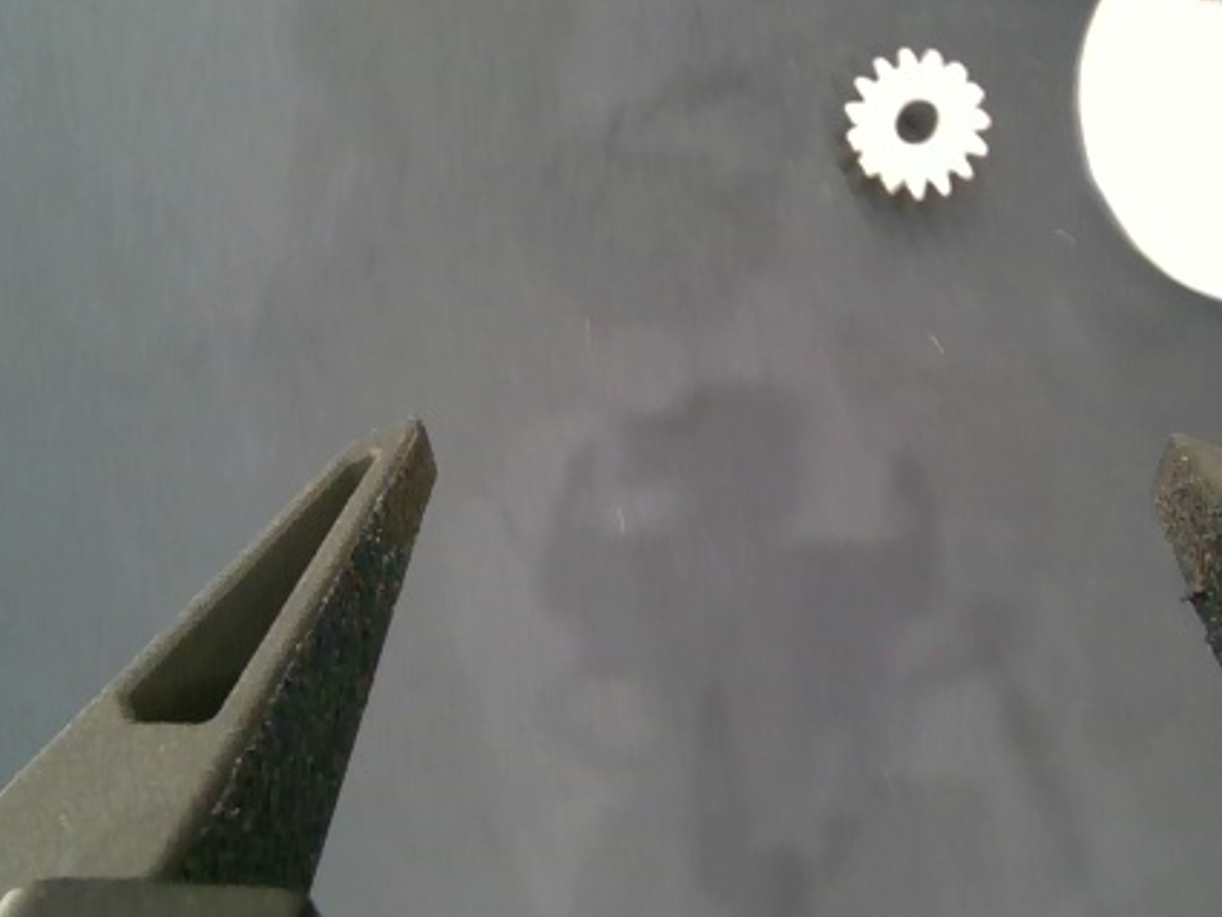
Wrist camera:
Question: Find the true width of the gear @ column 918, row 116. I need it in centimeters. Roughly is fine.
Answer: I'd put it at 4 centimeters.

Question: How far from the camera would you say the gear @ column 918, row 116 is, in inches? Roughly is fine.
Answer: Its depth is about 12 inches.

